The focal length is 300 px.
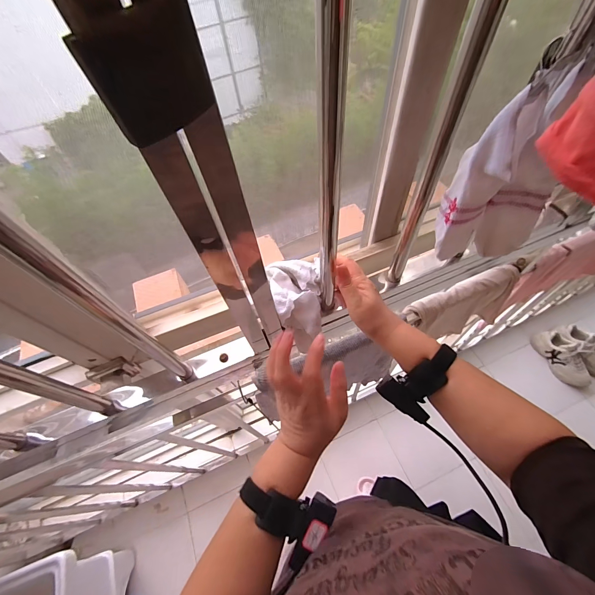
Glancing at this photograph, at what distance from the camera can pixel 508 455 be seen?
316 mm

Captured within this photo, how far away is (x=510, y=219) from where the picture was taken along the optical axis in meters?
0.40

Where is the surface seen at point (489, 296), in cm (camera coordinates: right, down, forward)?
(47.2, -0.3, 72.5)

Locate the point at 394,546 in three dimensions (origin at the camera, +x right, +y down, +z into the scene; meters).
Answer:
(0.079, 0.204, 0.241)

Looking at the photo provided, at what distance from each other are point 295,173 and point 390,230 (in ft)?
0.72

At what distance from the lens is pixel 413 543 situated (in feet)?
0.77

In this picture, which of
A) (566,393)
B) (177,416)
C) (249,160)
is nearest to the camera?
(249,160)

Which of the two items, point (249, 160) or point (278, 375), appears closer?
point (278, 375)

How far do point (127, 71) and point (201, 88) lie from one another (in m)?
0.04

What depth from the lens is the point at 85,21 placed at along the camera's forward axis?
0.374ft

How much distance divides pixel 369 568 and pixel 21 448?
1.634ft

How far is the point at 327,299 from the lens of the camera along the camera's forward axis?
1.477 ft

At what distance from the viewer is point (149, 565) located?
1151 mm

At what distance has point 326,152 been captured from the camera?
0.814 feet

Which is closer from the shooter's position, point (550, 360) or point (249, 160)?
point (249, 160)

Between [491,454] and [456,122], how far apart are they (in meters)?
0.35

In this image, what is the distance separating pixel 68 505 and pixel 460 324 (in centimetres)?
156.9

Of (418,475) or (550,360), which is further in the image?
(550,360)

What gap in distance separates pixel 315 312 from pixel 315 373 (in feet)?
0.45

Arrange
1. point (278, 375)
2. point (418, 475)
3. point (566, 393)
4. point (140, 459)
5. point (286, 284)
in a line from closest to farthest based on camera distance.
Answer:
point (278, 375)
point (286, 284)
point (140, 459)
point (418, 475)
point (566, 393)

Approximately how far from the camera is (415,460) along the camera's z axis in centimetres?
123.4

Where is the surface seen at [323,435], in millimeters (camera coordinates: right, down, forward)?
(29, 151, 324)

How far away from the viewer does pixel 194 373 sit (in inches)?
18.32
